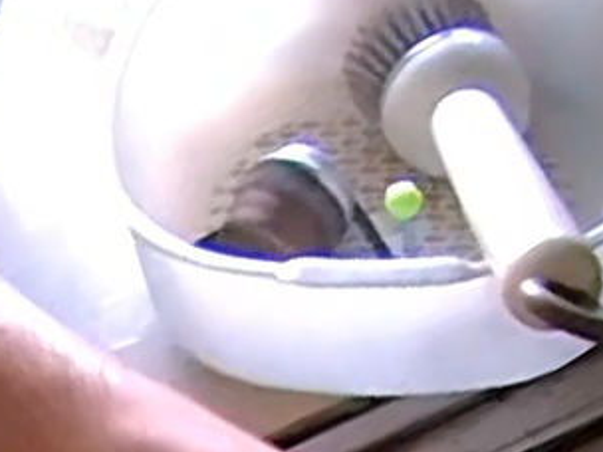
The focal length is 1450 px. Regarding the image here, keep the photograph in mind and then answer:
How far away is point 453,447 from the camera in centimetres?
50.6

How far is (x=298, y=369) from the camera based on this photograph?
518mm

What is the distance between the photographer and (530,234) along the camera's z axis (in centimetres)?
40.7

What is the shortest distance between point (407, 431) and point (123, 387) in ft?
0.490

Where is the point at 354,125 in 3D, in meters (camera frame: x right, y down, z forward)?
(0.023, -0.043, 0.628)

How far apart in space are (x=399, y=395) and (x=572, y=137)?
143 mm

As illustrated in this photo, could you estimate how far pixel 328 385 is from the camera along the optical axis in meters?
0.516

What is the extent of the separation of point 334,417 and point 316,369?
0.064ft

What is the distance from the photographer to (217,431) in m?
0.386

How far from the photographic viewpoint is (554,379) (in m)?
0.525

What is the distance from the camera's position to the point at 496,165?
48.5 centimetres

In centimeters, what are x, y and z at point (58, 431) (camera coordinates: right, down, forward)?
(-6.6, 5.6, 39.3)

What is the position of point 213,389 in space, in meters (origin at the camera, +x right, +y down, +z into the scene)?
(-0.032, 0.060, 0.526)

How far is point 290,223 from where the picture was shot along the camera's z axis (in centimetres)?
53.8

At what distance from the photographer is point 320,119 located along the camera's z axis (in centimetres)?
63.1
